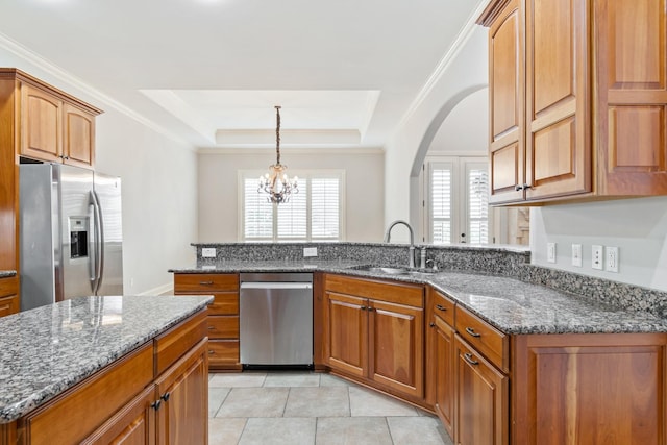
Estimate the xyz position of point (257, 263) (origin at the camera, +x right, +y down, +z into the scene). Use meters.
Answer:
(-0.68, 0.37, 3.56)

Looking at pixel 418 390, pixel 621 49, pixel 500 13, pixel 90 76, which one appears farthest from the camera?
pixel 90 76

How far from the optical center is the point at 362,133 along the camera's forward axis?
22.6 feet

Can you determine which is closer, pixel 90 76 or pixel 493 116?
pixel 493 116

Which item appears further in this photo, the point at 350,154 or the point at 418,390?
the point at 350,154

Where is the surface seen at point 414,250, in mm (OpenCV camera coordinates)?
(642, 224, 3146)

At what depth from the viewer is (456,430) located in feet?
6.39

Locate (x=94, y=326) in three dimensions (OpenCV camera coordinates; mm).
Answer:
(-788, 343, 1304)

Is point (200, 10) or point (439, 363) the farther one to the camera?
point (200, 10)

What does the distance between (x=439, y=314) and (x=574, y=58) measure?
1388mm

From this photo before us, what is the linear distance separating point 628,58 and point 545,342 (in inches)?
39.7

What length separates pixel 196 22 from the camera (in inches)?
113

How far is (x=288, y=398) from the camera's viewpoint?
278 centimetres

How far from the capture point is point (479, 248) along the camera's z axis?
8.89 ft

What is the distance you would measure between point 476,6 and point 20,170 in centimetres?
334

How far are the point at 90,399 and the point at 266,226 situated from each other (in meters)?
7.09

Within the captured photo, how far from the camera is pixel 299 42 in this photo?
3.19m

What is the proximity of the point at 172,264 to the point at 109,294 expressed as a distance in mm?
3482

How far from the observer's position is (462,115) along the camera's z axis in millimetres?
5715

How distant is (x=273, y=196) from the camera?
6.37 m

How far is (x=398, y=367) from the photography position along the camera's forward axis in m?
2.61

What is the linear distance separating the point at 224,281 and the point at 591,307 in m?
2.50

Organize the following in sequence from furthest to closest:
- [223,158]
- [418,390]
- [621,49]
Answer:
[223,158] → [418,390] → [621,49]
